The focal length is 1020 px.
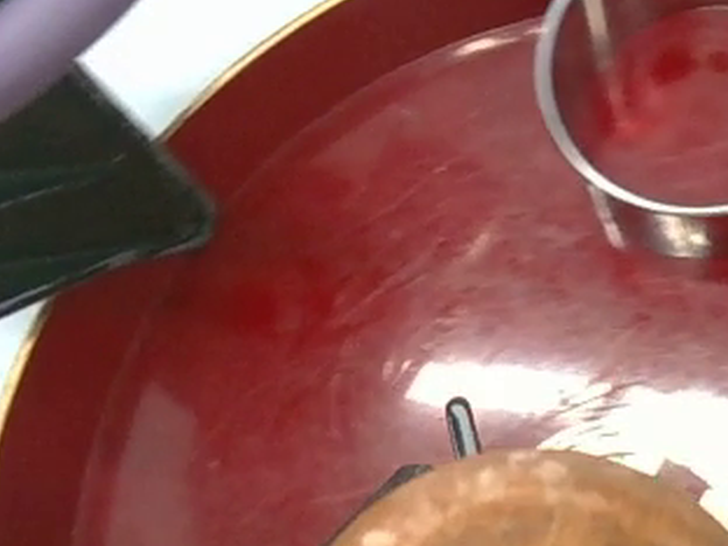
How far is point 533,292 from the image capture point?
9.62 inches

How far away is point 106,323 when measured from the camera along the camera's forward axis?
0.266 metres

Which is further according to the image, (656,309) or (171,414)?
(171,414)

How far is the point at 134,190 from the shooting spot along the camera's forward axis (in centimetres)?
24.9

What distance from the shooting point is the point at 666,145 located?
241 millimetres

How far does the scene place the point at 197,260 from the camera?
0.276 m

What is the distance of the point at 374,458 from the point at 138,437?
0.207ft

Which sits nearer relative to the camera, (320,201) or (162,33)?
(320,201)

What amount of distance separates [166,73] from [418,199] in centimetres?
8.5

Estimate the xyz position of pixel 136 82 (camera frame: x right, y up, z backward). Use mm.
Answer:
(-61, 52, -302)

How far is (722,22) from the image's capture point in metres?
0.238

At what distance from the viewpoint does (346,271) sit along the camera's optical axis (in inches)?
10.32

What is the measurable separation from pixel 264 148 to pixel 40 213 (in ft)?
0.195

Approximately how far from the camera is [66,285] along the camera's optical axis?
24.6 centimetres

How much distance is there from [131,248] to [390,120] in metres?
0.071

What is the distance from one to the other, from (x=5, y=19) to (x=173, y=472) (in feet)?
0.573

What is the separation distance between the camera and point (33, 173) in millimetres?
233

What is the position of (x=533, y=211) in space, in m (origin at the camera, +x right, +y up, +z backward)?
(0.042, 0.015, -0.250)

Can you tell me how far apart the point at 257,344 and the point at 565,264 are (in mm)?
81

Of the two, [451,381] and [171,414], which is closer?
[451,381]

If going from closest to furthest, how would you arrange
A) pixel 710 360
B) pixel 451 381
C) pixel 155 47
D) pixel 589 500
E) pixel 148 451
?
1. pixel 589 500
2. pixel 710 360
3. pixel 451 381
4. pixel 148 451
5. pixel 155 47

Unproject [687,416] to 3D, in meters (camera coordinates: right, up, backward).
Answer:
(0.074, -0.033, -0.223)

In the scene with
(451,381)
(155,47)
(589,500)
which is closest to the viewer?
(589,500)
